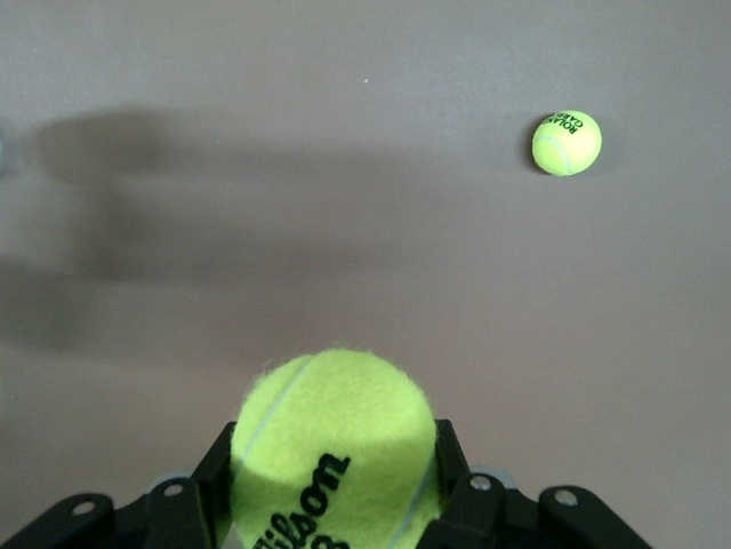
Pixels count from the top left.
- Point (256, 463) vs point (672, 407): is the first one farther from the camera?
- No.
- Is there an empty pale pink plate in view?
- No.
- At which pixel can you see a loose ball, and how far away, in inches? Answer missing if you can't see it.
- (567, 142), 17.5 inches
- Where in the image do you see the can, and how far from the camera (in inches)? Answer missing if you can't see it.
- missing
